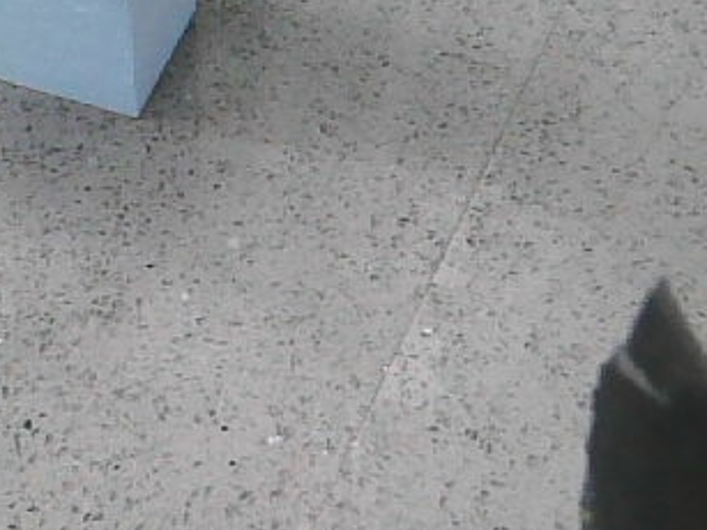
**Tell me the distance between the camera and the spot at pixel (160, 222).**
About 36.7cm

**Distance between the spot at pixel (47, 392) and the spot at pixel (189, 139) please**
About 10.4cm

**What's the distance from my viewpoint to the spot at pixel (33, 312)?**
About 34.4cm

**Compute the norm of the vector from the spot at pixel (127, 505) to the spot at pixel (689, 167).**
About 21.8cm

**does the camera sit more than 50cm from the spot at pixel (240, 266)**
No

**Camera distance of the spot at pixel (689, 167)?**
About 39.9cm

